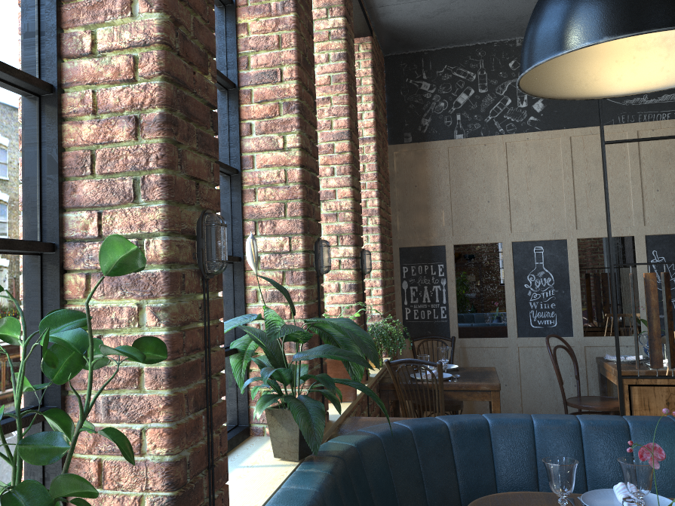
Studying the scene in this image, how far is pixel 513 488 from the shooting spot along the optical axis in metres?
2.67

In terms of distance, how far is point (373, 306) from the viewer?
16.1 ft

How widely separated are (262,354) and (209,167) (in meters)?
1.16

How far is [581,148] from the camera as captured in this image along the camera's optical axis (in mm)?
5456

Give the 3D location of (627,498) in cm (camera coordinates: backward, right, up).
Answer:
(-218, 90, -76)

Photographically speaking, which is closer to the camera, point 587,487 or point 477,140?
point 587,487

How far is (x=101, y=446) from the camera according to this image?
4.39 ft

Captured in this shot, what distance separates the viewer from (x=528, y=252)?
5505 millimetres

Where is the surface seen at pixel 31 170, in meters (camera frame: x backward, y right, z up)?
(-1.34, -0.64, 0.17)

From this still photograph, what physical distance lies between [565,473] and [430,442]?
734mm

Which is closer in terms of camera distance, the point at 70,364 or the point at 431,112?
the point at 70,364

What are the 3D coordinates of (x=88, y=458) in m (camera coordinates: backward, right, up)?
(-1.35, -0.52, -0.43)

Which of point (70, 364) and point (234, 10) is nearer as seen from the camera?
point (70, 364)

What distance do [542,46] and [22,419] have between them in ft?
4.39

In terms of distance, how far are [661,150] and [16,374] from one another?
5334 mm

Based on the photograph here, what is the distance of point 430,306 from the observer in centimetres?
563

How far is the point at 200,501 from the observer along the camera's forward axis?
143 cm

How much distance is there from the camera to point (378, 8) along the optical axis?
4.76 m

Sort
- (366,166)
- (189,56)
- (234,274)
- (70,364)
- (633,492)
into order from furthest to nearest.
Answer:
(366,166) → (234,274) → (633,492) → (189,56) → (70,364)

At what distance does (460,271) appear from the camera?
5.60 meters

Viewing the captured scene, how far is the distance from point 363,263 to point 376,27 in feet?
7.30

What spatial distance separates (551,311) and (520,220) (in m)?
0.76

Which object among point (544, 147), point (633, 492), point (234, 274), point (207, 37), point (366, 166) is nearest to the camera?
point (207, 37)
